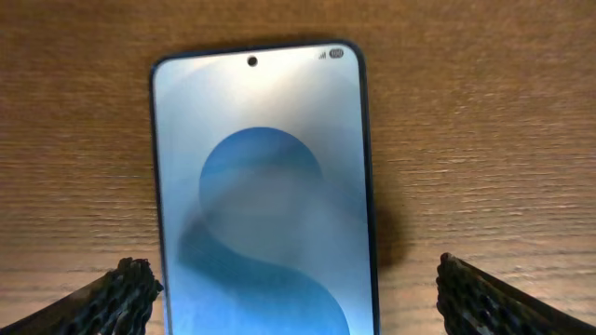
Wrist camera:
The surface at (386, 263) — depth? 11.2 centimetres
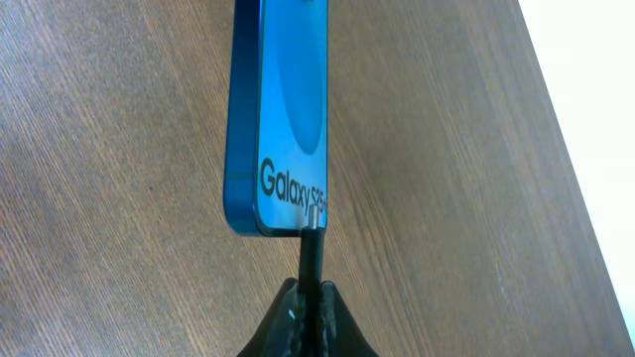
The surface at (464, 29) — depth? 43.0 centimetres
